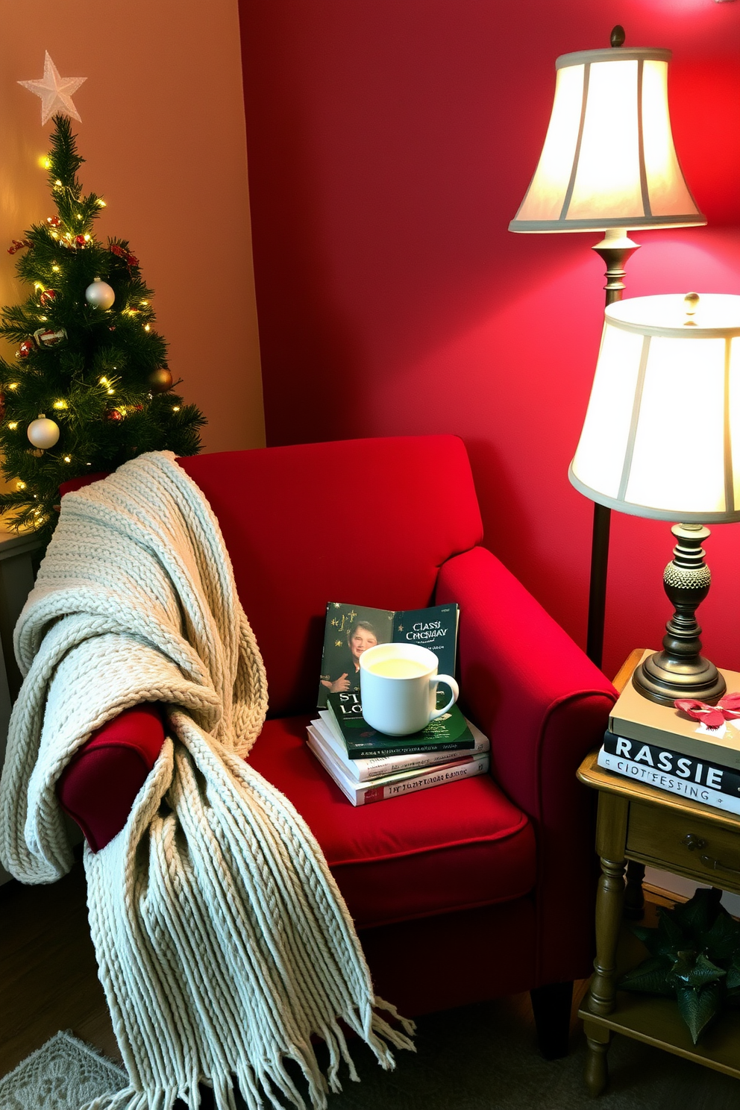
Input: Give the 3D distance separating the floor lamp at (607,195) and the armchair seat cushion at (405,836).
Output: 0.98 metres.
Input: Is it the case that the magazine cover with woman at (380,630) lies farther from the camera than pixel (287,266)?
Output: No.
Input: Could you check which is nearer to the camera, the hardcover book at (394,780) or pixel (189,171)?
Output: The hardcover book at (394,780).
